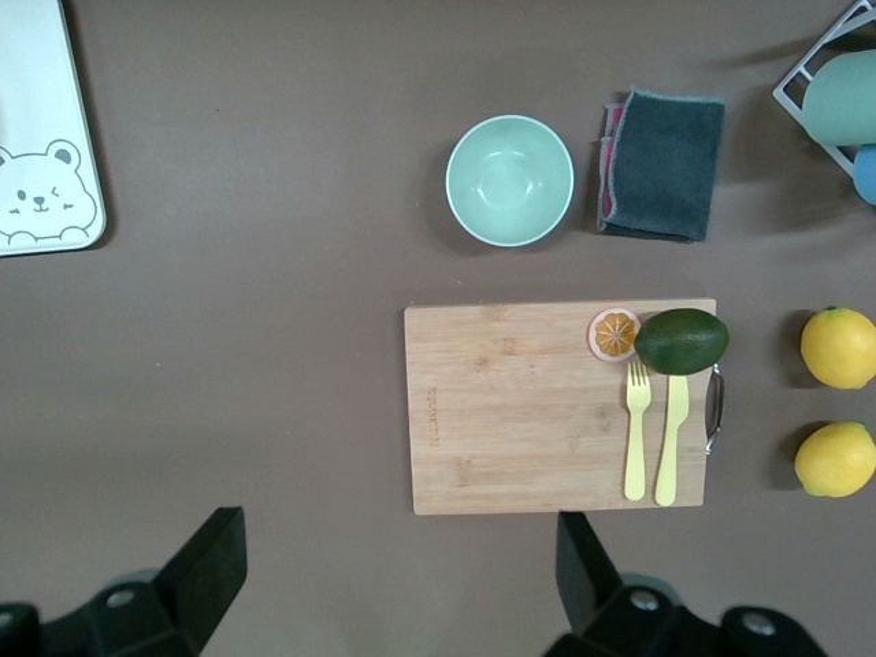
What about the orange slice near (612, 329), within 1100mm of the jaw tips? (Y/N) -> Y
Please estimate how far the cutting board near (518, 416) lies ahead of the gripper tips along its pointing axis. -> 410mm
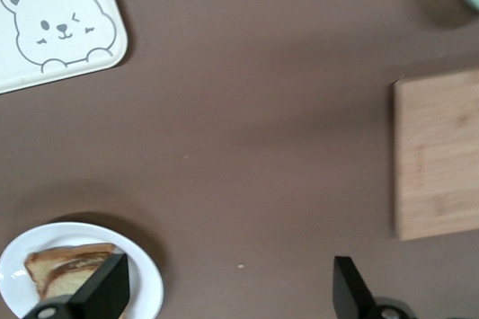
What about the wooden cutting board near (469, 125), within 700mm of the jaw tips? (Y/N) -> Y
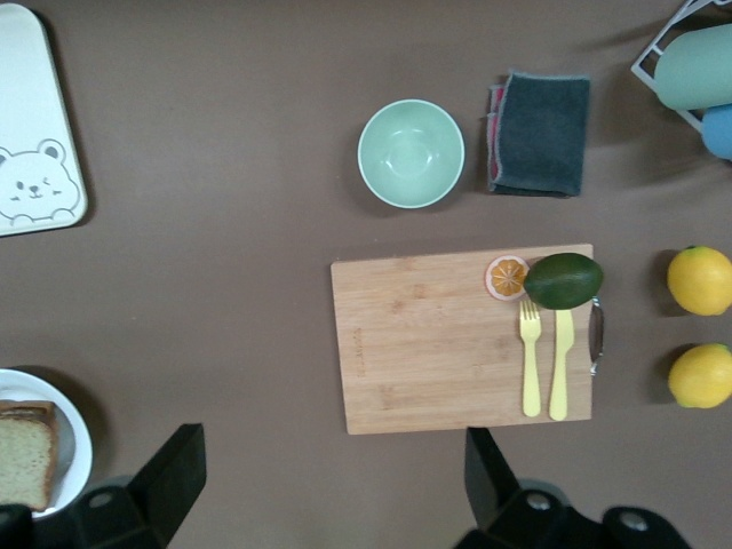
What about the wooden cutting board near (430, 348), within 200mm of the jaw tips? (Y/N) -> N
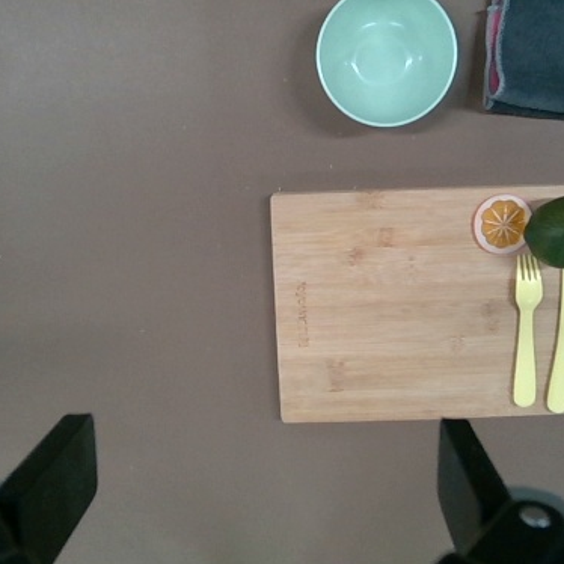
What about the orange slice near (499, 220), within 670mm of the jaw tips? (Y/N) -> Y
